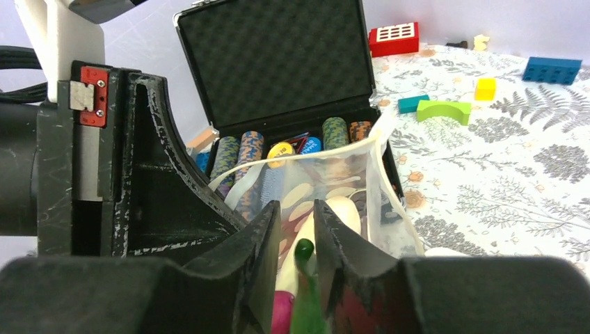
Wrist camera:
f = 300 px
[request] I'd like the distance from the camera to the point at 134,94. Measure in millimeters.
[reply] I'd say 116 millimeters.
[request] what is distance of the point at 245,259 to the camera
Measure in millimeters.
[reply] Somewhere near 80 millimeters.
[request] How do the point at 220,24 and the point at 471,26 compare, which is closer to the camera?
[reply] The point at 220,24, by the look of it.
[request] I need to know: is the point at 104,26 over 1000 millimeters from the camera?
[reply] No.
